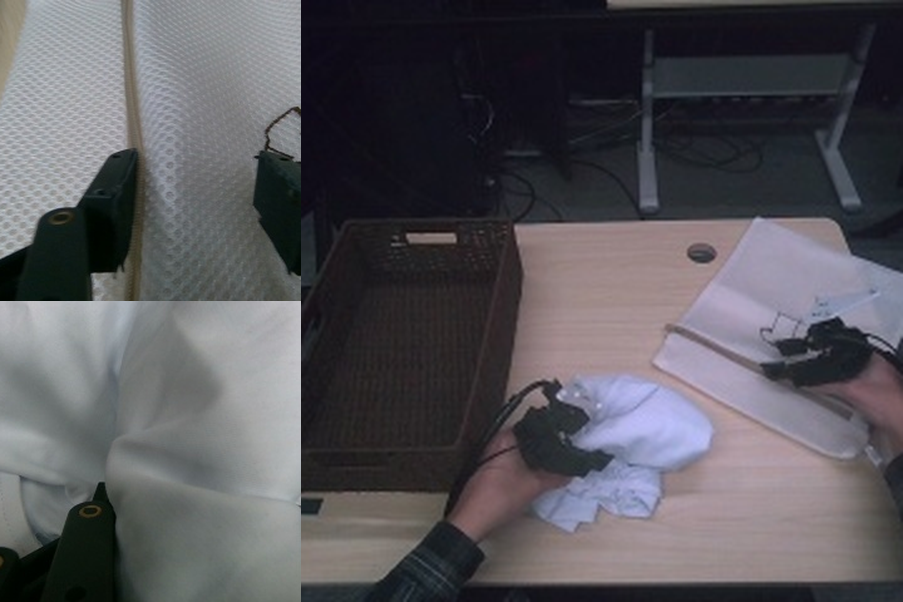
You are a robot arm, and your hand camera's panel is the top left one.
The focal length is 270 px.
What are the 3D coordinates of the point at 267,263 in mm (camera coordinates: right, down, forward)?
(37, 36, 83)

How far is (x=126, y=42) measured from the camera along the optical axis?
0.498 ft

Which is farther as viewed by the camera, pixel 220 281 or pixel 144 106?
pixel 144 106

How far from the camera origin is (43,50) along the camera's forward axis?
0.529 ft

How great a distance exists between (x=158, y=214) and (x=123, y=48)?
100mm

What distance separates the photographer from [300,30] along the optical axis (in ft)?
0.495

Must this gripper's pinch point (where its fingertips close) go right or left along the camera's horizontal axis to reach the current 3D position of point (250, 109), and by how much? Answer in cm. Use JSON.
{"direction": "right", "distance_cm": 2.8}

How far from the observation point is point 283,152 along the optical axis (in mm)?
106

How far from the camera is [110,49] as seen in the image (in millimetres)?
154

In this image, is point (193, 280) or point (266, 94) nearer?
point (193, 280)

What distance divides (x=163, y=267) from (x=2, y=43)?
0.172m

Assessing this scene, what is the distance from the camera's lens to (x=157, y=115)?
113 millimetres

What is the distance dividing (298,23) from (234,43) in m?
0.045

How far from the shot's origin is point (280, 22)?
0.516ft

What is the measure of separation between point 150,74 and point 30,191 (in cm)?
7.2

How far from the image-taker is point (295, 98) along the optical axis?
12.3 centimetres

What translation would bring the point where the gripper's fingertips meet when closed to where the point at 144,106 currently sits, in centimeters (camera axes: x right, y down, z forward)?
(-1.9, -2.6, 0.9)

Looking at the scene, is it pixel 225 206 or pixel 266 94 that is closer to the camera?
pixel 225 206

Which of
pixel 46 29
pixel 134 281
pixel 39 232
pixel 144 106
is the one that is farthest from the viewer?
pixel 46 29

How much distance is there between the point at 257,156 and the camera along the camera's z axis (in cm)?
9.4

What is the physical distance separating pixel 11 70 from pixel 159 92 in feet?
0.291

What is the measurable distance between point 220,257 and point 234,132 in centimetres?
5.1

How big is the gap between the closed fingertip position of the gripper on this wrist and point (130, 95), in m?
0.045

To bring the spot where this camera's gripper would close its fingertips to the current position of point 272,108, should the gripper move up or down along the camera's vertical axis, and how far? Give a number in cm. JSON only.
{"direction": "up", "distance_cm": 2.6}

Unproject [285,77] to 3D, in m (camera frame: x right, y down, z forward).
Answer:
(0.068, -0.037, 0.133)

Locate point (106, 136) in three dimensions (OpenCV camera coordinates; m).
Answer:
(-0.018, -0.006, 0.116)

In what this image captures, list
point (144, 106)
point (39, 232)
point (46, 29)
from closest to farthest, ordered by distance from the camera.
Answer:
1. point (39, 232)
2. point (144, 106)
3. point (46, 29)
